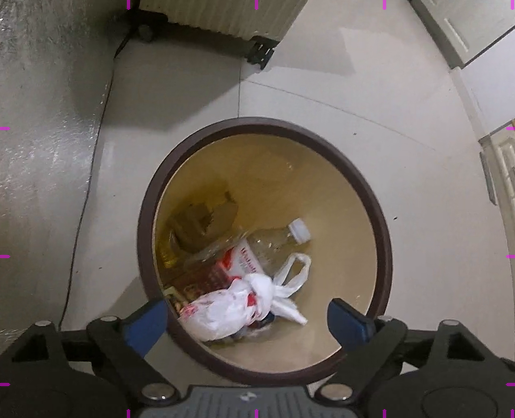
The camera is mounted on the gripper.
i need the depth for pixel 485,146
~110.7 cm.
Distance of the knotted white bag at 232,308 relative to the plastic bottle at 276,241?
~11.4 cm.
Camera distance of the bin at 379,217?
~30.6 cm.
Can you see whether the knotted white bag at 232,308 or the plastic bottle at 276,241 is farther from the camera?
The plastic bottle.
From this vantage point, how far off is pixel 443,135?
~96.7 cm.
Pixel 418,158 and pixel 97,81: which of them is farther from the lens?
Pixel 418,158.
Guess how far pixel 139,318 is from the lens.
~10.8 cm.
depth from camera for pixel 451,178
~88.3 cm.
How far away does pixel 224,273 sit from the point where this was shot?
~36.3 cm.
